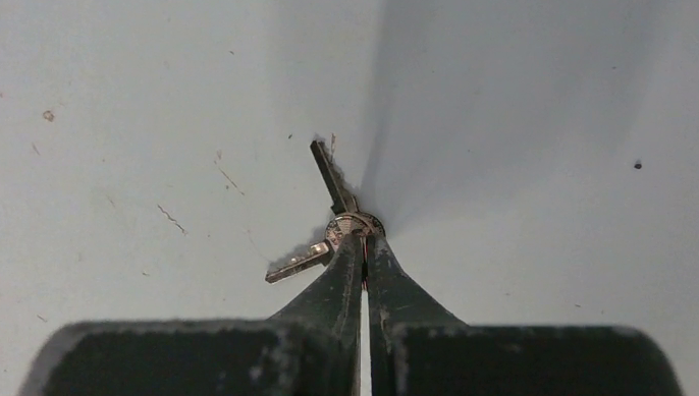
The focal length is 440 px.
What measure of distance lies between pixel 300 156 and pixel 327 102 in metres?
0.021

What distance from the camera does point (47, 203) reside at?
17.1cm

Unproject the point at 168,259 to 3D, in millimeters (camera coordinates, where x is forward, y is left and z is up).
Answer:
(170, 69, -23)

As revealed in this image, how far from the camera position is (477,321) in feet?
0.517

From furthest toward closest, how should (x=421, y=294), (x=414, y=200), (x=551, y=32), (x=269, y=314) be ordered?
(x=269, y=314), (x=414, y=200), (x=551, y=32), (x=421, y=294)

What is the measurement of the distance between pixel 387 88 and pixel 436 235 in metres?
0.053

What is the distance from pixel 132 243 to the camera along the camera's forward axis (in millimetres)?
171

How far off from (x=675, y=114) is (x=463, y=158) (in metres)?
0.065

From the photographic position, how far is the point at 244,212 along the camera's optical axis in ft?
0.523

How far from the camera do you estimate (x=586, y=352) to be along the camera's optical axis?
0.107ft

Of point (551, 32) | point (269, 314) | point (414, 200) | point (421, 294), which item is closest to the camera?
point (421, 294)

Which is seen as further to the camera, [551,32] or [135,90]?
[135,90]

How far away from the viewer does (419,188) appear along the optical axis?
14.7 cm

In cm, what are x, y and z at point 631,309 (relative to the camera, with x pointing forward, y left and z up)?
(14.7, -9.8, -3.9)

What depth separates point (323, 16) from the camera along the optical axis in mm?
136

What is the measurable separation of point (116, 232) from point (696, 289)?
0.208 metres

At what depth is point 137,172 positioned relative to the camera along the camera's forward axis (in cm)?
16.2

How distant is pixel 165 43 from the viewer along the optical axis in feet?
0.481

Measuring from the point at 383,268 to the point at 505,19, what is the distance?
3.27 inches

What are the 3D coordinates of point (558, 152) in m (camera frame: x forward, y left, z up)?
(0.137, -0.067, 0.015)

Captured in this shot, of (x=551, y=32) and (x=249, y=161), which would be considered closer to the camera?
(x=551, y=32)

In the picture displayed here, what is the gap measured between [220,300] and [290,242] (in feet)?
0.127

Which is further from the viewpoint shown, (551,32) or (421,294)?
(551,32)
